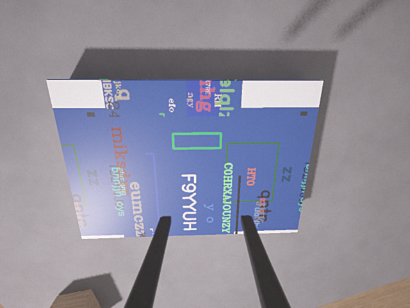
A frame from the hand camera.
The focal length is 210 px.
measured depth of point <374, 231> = 10.5in
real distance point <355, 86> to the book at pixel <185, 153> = 7.0in
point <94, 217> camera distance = 8.1in
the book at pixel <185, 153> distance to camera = 7.4in
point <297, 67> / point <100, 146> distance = 7.6in
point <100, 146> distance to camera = 7.2in
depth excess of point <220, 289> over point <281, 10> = 4.0in
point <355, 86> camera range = 8.2in
